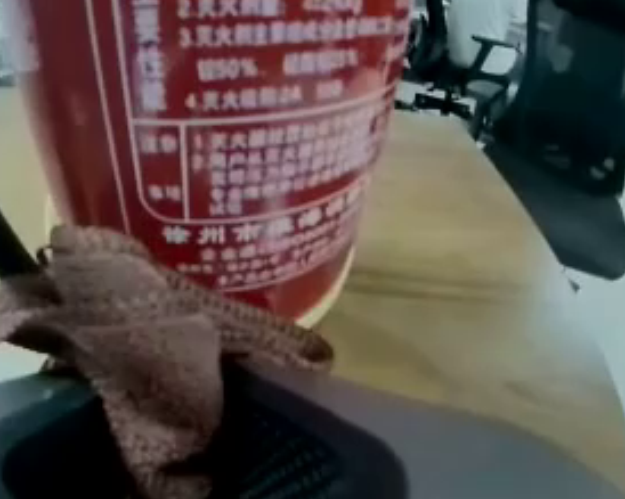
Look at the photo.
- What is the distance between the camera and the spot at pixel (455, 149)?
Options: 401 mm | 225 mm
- 401 mm
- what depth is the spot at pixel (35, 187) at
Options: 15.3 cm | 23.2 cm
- 23.2 cm
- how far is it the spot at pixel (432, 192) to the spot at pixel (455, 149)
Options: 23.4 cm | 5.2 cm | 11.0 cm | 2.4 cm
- 11.0 cm
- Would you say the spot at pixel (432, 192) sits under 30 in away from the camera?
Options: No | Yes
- Yes
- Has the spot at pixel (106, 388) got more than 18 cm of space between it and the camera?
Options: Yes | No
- No
